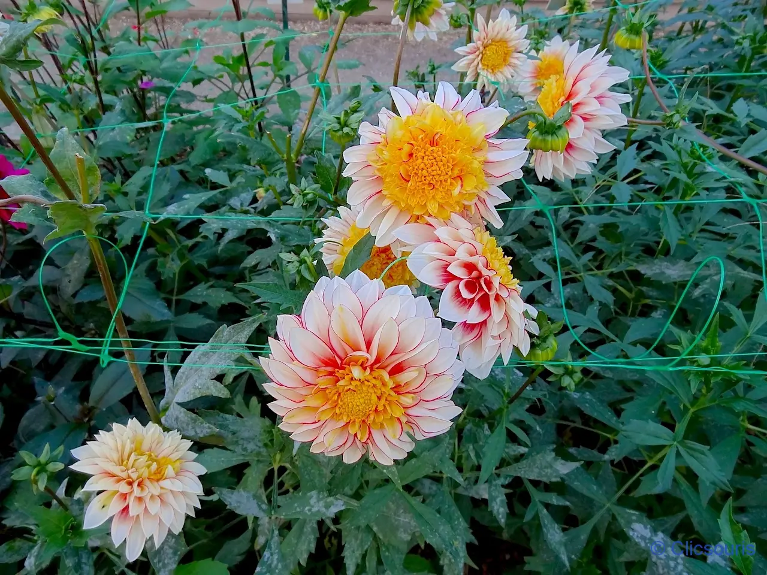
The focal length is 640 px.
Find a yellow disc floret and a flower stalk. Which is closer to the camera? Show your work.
Yellow disc floret: pixel (431, 162), depth: about 33.0 cm
Flower stalk: pixel (317, 89), depth: about 48.4 cm
Compare the depths: 33.0 < 48.4
Closer: yellow disc floret
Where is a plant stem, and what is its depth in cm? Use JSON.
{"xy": [114, 301], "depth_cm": 38.3}
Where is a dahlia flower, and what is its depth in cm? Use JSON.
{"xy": [362, 371], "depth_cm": 30.7}
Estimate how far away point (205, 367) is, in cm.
40.7
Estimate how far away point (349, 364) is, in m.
0.314
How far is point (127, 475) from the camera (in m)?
0.371
